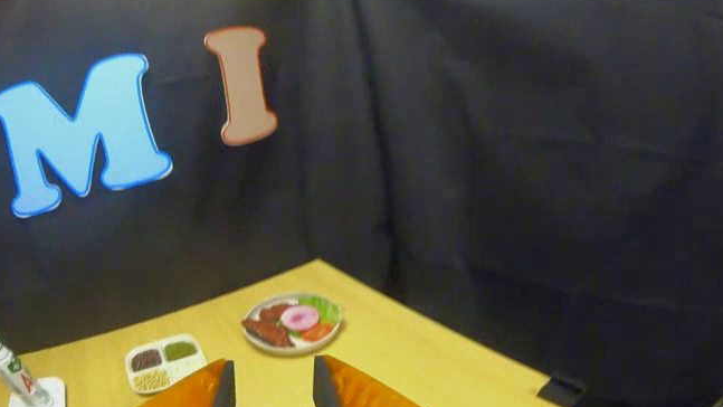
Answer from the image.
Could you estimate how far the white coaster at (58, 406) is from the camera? 35.4 cm.
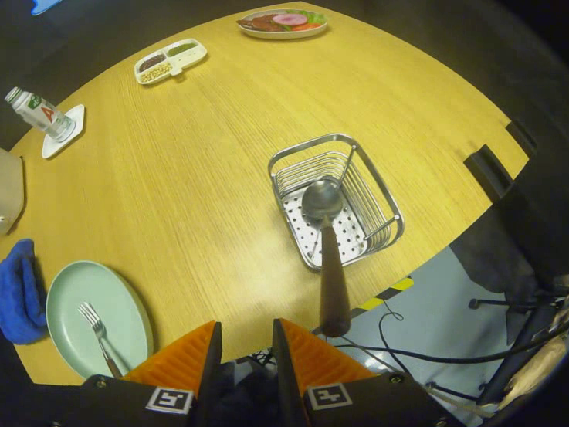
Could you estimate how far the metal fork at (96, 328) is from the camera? 23.0 cm.
